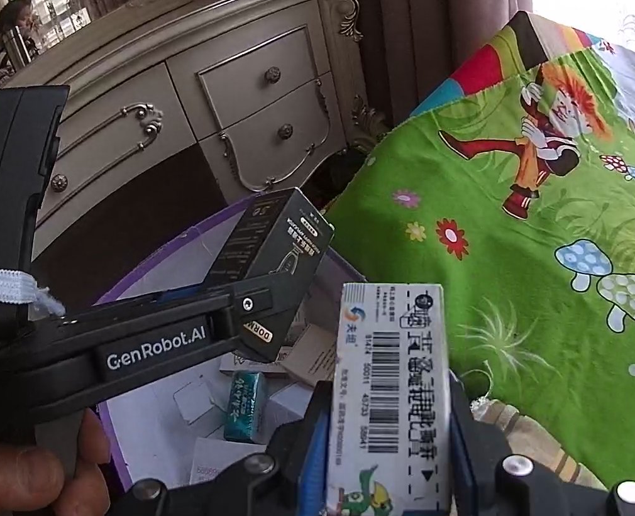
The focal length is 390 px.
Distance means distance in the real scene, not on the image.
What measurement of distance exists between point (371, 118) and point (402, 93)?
0.285ft

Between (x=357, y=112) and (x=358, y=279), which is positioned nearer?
(x=358, y=279)

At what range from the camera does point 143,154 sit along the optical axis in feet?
1.799

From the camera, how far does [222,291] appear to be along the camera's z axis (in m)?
0.129

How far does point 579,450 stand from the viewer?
0.171 meters

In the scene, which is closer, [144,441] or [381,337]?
[381,337]

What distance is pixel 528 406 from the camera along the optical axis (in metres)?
0.200

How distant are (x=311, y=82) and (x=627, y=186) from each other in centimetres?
53.5

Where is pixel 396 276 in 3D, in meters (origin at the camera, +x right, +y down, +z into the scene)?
(0.059, 0.014, 0.286)

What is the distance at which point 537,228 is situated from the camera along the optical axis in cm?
29.4

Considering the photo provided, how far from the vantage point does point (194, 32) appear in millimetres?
461

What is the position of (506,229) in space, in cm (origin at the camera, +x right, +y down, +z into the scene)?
(16.0, -2.7, 30.2)

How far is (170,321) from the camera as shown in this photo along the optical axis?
4.17 inches

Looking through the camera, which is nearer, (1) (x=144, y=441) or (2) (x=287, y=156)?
(1) (x=144, y=441)

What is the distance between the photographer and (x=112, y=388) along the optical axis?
0.090 m

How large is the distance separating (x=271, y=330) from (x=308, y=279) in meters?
0.035

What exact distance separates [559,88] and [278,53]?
1.402 feet

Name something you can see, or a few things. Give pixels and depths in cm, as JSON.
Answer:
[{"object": "white barcode box", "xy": [390, 395], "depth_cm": 9.9}]
